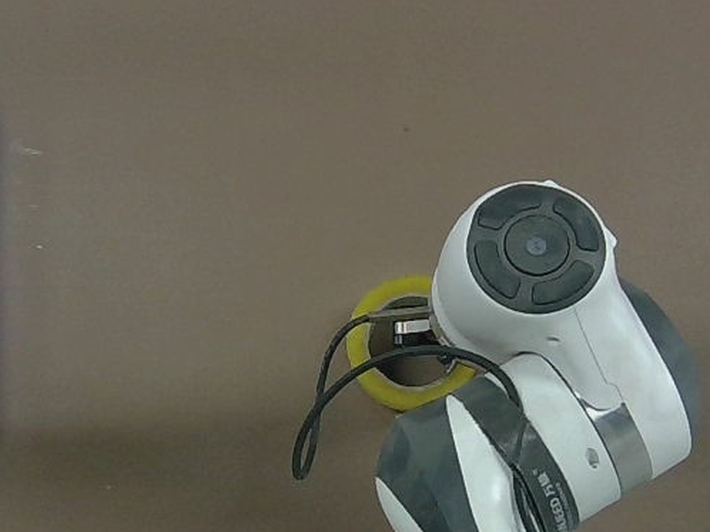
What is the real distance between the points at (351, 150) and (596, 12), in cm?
25.7
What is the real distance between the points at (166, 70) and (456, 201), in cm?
28.9
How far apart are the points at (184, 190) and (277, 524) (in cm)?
30.6
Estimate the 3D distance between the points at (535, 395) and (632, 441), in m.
0.055
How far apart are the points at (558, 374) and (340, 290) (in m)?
0.377
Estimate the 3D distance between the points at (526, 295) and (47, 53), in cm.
60.8
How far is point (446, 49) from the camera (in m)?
0.886
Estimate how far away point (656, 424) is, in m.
0.502
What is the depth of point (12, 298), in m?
0.856
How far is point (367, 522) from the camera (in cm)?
84.2
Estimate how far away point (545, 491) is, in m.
0.493
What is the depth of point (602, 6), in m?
0.887
